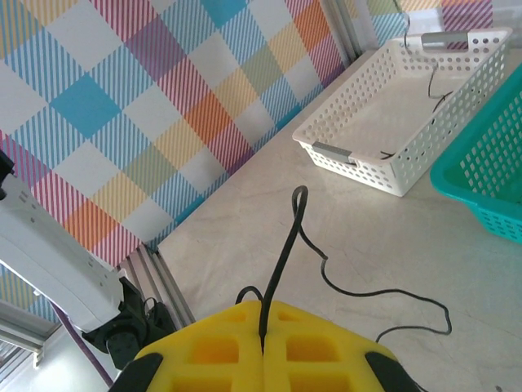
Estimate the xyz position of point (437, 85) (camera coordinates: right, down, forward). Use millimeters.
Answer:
(325, -201, 572)

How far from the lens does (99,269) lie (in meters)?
0.378

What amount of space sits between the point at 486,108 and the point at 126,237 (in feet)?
2.281

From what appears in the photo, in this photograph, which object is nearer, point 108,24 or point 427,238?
point 427,238

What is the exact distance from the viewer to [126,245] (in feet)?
2.409

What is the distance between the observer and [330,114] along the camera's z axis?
23.21 inches

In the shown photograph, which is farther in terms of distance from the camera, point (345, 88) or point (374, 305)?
point (345, 88)

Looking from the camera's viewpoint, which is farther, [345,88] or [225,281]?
[345,88]

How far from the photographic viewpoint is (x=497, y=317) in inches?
12.29

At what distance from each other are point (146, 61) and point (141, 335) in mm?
496

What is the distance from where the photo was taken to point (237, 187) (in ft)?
2.304

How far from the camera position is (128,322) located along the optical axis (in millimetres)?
399

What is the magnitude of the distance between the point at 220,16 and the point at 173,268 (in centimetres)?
52.5

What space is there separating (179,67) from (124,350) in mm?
528

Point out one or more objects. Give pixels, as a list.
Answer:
- thin black cable (286,246)

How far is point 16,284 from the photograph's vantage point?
0.646 m

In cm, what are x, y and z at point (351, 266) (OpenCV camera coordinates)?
(12.8, 9.4, 43.2)

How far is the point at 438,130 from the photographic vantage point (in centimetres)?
44.2
